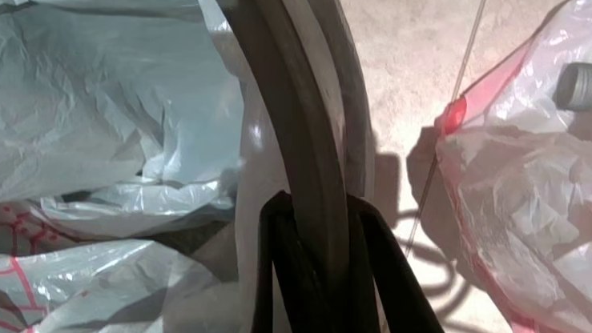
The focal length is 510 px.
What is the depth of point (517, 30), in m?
0.335
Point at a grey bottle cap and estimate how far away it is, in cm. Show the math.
Location: (581, 79)
Opposite edges: (575, 111), (584, 63)
Apparent span = sqrt((584 - 575)^2 + (111 - 63)^2) = 49 px
Real span ≈ 2.9 cm
Distance = focal length * real span / apparent span = 510 * 2.9 / 49 = 30.2 cm
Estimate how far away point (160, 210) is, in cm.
29.1
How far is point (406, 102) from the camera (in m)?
0.352
